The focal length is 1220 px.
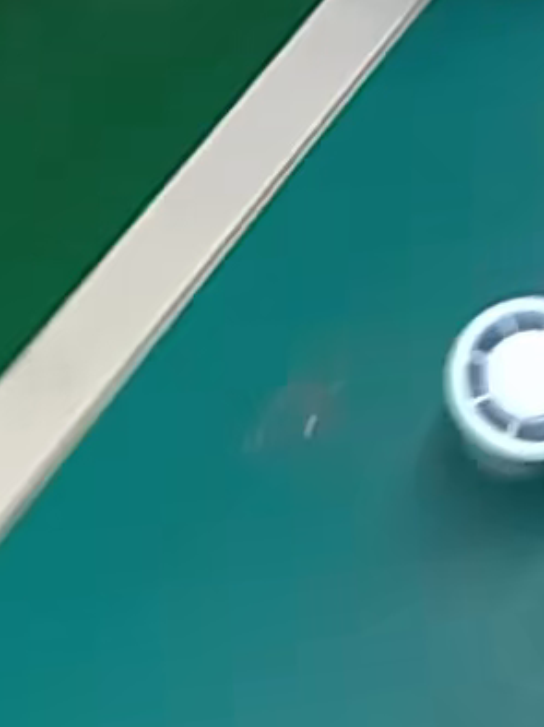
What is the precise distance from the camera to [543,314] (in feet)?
1.41

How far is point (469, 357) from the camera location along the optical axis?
43.3 centimetres

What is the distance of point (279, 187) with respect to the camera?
0.56 metres

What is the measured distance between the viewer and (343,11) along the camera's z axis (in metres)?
0.60

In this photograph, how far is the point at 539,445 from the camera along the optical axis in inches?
16.53

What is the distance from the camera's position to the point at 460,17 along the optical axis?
1.942 feet

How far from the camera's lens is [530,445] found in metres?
0.42

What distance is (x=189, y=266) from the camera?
21.53 inches

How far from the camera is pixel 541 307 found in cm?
43.1
